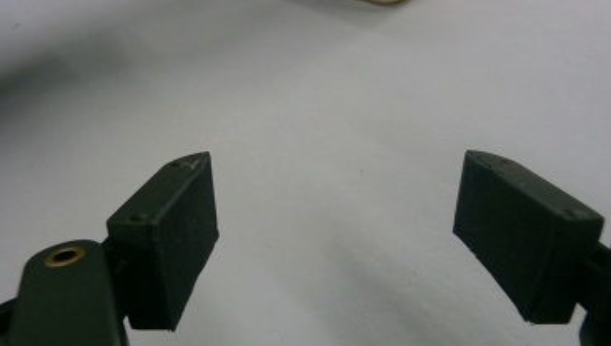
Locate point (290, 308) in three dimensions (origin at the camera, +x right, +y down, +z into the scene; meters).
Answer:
(-0.006, 0.056, 0.149)

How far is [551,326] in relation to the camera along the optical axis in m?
0.128

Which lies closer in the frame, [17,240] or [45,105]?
[17,240]

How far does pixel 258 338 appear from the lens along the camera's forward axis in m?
0.144

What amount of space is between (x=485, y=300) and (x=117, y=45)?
32.2 cm

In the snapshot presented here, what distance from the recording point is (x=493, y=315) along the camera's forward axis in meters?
0.134

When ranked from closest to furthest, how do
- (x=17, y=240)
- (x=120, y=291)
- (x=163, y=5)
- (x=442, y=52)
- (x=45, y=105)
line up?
(x=120, y=291), (x=17, y=240), (x=442, y=52), (x=45, y=105), (x=163, y=5)

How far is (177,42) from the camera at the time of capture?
294mm

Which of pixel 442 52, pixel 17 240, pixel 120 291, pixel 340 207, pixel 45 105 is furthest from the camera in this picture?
pixel 45 105

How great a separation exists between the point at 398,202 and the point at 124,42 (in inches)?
10.59

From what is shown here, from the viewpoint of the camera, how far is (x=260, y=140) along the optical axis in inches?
8.34

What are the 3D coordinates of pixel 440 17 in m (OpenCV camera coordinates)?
(0.096, -0.111, 0.259)

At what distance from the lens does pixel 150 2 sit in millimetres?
346

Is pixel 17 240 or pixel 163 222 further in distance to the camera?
pixel 17 240

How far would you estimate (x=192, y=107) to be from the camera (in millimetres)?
240

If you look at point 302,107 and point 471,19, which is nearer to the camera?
point 302,107

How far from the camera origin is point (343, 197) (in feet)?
0.585

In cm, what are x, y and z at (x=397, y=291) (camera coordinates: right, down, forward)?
(3.7, 4.9, 14.6)

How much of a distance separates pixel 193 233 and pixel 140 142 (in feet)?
0.540

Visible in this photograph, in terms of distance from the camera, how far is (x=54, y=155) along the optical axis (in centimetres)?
23.4

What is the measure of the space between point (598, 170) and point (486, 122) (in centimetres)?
5.4

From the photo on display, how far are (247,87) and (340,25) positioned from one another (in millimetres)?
88

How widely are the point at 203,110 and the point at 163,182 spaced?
0.160 metres
